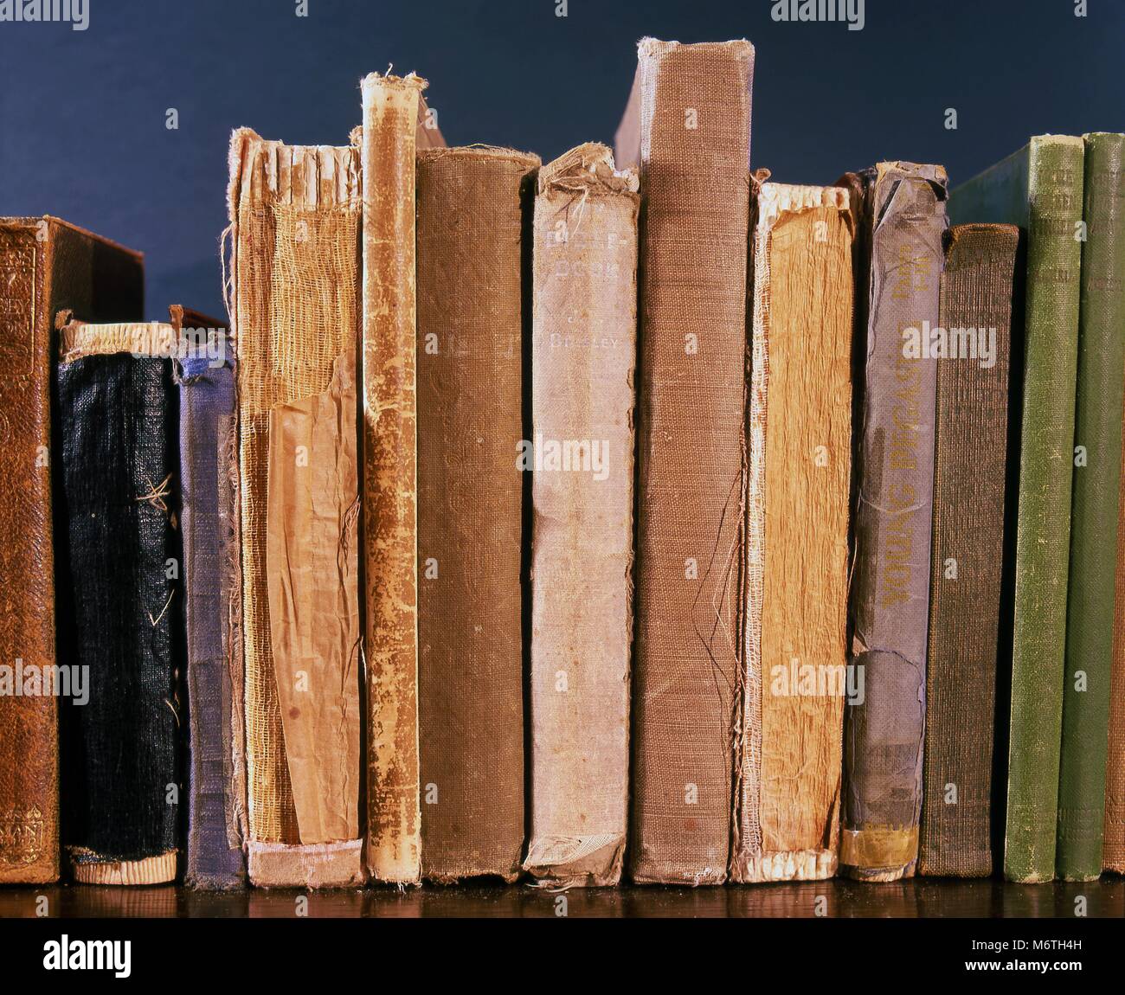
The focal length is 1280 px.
- Along the viewing direction, how far away is the beige book spine seen at 389,478?
A) 0.62 meters B) 0.34 meters
- B
- Need the beige book spine seen at 389,478's length.
A) 0.38 meters B) 1.29 meters C) 0.21 meters D) 0.71 meters
- C
- What is the distance between the camera and the green cloth book seen at 1045,472?
A) 0.75 meters B) 0.07 meters C) 0.35 meters D) 0.16 meters
- C
- Can you estimate how long the green cloth book seen at 1045,472 is?
A) 0.20 meters B) 0.39 meters
- A
